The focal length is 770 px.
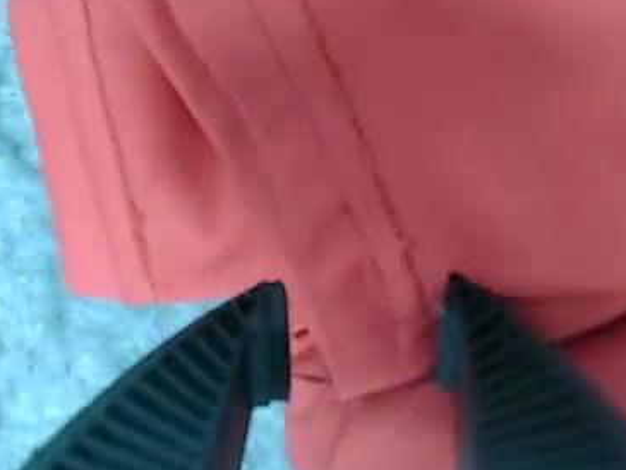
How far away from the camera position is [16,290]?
167 mm

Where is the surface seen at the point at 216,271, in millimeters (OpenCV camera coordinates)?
(-17, 7, 140)

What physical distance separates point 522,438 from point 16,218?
0.375 feet

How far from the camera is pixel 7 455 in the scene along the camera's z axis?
17.7 centimetres

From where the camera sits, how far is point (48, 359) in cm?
17.0

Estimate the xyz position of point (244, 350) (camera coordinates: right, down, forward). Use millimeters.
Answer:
(-10, 17, 116)

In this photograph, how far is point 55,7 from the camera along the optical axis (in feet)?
0.437

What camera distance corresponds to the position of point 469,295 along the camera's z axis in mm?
124

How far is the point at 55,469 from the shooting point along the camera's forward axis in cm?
9.1

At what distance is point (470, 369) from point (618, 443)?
0.022 metres

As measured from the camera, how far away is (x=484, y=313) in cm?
11.9

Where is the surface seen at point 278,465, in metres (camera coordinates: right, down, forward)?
(-0.007, 0.049, 0.171)

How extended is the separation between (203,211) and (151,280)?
19 mm

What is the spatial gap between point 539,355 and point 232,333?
4.4 centimetres

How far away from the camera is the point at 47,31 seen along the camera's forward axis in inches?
5.33

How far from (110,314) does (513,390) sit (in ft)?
0.311

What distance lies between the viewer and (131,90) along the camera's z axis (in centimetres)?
13.3
